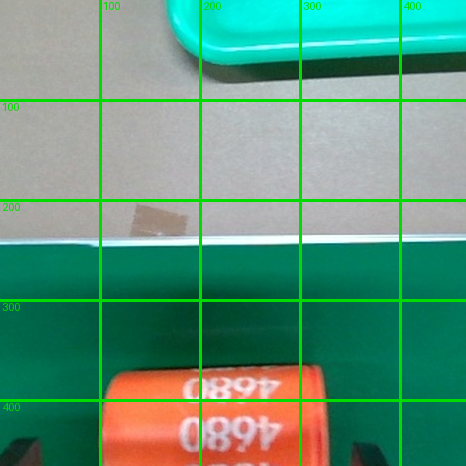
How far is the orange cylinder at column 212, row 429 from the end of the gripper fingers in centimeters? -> 1.4 cm.
